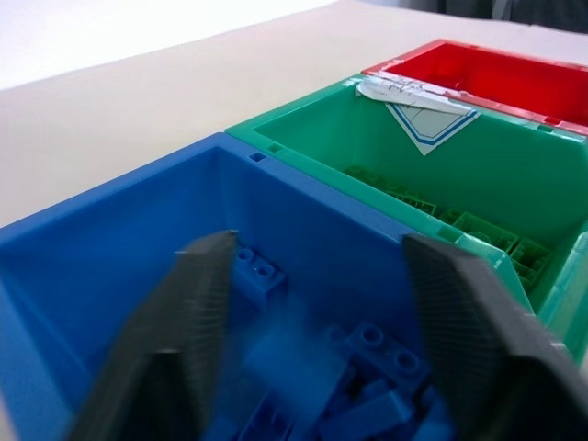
Checking: how far is the white paper label near (x=417, y=106) from my camera right now, in mm? Answer in a sentence.

The white paper label near (x=417, y=106) appears at a camera distance of 240 mm.

Which one's further back, the point at (x=310, y=352) or the point at (x=231, y=261)? Answer in a sentence.

From the camera's viewpoint, the farther of the point at (x=310, y=352) and the point at (x=231, y=261) is the point at (x=310, y=352).

Estimate depth: the point at (x=356, y=85). Give it in mm. Answer in a sentence.

Relative to the camera, the point at (x=356, y=85) sits at a depth of 255 mm.

What is the depth value of the point at (x=93, y=208), in mm? Answer in a sentence.

Looking through the camera, the point at (x=93, y=208) is about 149 mm away.

